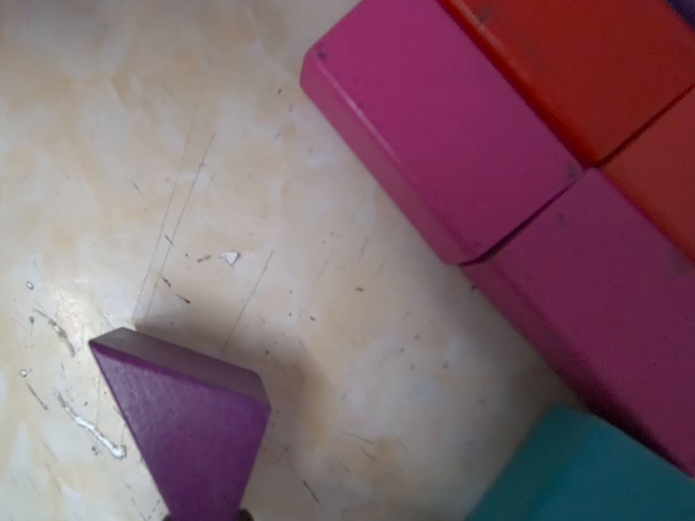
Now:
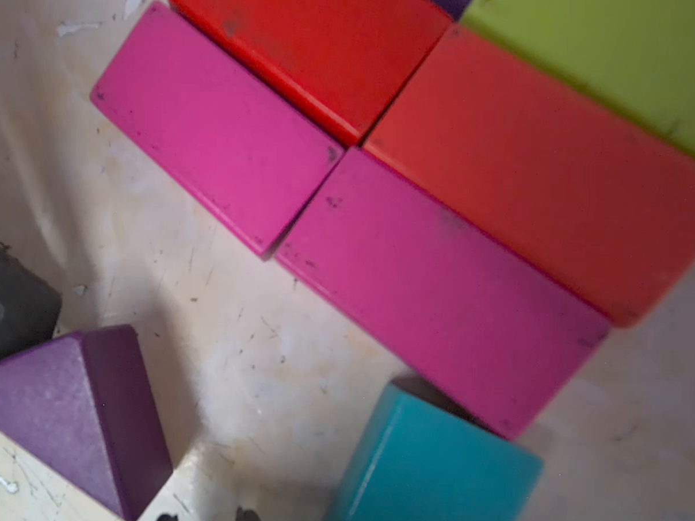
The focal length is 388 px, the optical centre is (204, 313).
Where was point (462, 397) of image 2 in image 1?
[658, 431]
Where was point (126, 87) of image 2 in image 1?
[353, 52]
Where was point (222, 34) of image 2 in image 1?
[470, 21]
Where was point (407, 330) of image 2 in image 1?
[614, 359]
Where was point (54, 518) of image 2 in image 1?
hidden
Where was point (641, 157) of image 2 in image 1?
out of view
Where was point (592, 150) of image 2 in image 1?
out of view
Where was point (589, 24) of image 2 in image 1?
out of view
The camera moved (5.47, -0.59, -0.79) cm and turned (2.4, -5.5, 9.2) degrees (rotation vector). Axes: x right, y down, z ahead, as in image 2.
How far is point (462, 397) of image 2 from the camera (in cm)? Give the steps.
Match in image 1: (658, 431)
Lens distortion: small
With the camera's turn undone = (658, 431) rotated by (-2.4, 5.5, -9.2) degrees = (781, 377)
Disparity in x = 781 - 462 = 319 px
Pixels from centre = 781 - 204 = 577 px
Depth = (focal length * move right - pixels from centre * move ahead) / disparity = (388 * 5.47 - 577 * (-0.79)) / 319 = (2122.36 - (-455.83)) / 319 = 2578.19 / 319 = 8.1 cm
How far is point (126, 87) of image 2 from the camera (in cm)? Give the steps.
Match in image 1: (353, 52)
Lens distortion: small, but non-square pixels can throw off triangulation
Depth by eye ≈ 9.9 cm
